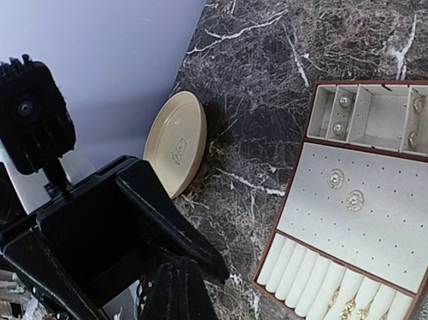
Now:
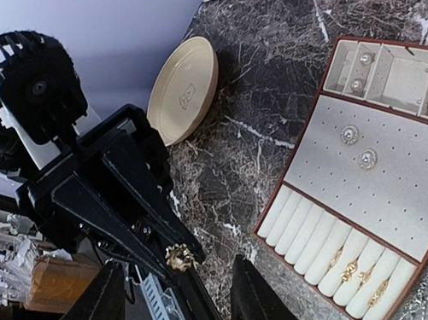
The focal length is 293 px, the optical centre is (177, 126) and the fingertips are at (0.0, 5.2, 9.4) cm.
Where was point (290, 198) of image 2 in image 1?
[284, 245]
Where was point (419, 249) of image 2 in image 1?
[414, 281]
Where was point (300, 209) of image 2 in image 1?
[295, 255]
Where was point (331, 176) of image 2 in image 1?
[322, 221]
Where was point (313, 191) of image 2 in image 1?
[305, 237]
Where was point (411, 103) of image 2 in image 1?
[393, 139]
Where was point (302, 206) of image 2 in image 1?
[297, 253]
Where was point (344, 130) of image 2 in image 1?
[330, 175]
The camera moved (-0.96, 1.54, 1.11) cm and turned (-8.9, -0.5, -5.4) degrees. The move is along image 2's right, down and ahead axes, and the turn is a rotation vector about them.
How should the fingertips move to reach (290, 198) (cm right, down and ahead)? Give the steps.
Same point in image 1: (284, 245)
Lens distortion: too large to triangulate
Depth by eye ≈ 24.7 cm
Right of the camera ≈ 10.2 cm
Down from the camera ≈ 6.6 cm
From the fingertips = (right, down, depth) - fingertips = (10.2, 6.6, 24.7) - (0.0, 5.2, 9.4) = (10.2, 1.4, 15.3) cm
Would the fingertips close on that exact spot? no
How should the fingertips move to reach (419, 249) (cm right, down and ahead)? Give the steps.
Same point in image 1: (414, 281)
Lens distortion: too large to triangulate
Depth by eye ≈ 13.3 cm
Right of the camera ≈ 15.8 cm
Down from the camera ≈ 8.0 cm
From the fingertips = (right, down, depth) - fingertips = (15.8, 8.0, 13.3) - (0.0, 5.2, 9.4) = (15.8, 2.8, 3.9) cm
Would the fingertips close on that exact spot? no
